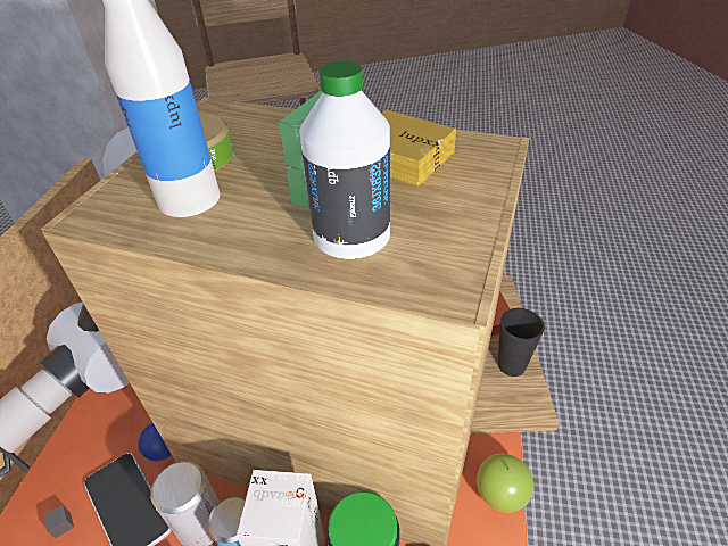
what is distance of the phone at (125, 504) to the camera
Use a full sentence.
The distance between the camera and the phone at (125, 504) comes out to 0.742 metres.
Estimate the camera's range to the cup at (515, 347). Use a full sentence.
The depth of the cup at (515, 347) is 0.823 metres.
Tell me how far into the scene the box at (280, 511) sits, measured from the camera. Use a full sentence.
From the lens, the box at (280, 511) is about 0.547 metres away.
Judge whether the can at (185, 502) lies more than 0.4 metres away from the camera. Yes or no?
yes
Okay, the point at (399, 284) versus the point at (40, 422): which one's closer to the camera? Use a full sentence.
Weighing the point at (399, 284) against the point at (40, 422) for camera distance, the nearer is the point at (399, 284).
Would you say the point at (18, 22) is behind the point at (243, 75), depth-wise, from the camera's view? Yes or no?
no
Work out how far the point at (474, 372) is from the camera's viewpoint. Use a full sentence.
The distance from the camera to the point at (474, 372) is 0.420 metres.
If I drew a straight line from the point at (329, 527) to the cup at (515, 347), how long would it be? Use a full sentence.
The distance separating the point at (329, 527) and the cup at (515, 347) is roughly 0.400 metres.
